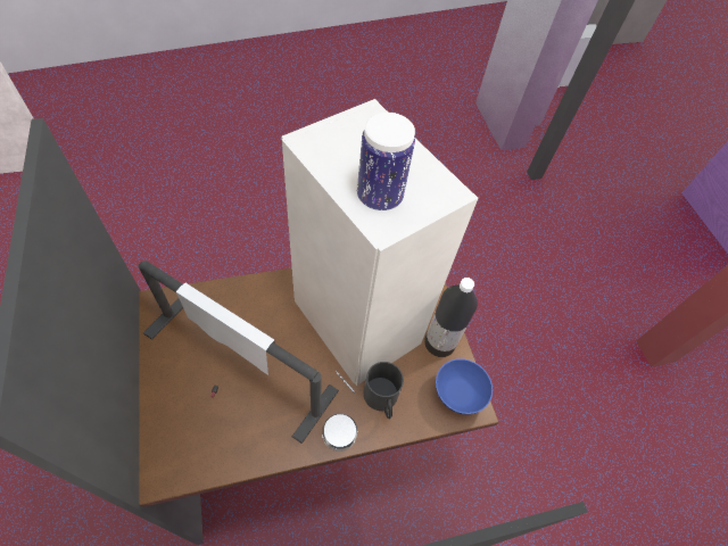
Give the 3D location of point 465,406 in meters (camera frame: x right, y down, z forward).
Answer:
(0.263, 0.345, 1.301)

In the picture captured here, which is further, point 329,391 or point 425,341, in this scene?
point 425,341

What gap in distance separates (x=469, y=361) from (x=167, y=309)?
809 millimetres

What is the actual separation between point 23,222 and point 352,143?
563 mm

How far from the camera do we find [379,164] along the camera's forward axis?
0.769 m

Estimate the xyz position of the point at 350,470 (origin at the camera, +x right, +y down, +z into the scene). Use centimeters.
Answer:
(-5.0, 74.9, 190.9)

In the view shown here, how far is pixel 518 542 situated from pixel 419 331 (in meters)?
1.057

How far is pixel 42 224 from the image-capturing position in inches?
33.59

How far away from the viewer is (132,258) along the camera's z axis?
2.353 metres

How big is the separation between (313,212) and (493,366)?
1.475 metres

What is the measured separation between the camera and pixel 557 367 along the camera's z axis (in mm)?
2209

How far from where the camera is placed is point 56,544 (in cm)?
170.7

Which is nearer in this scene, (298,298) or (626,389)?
(298,298)

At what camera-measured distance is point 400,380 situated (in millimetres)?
1246

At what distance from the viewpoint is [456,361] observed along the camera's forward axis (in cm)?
132.0

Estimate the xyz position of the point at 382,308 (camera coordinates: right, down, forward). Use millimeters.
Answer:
(38, 72, 1015)

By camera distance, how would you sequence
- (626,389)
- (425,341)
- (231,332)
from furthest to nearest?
1. (626,389)
2. (425,341)
3. (231,332)

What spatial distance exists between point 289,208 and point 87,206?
1.445ft

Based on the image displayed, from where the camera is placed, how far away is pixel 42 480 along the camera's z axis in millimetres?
1811

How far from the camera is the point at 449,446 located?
6.517 ft

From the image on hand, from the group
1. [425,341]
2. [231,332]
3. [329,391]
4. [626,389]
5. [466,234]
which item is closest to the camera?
[231,332]

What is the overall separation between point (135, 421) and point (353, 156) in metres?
0.817
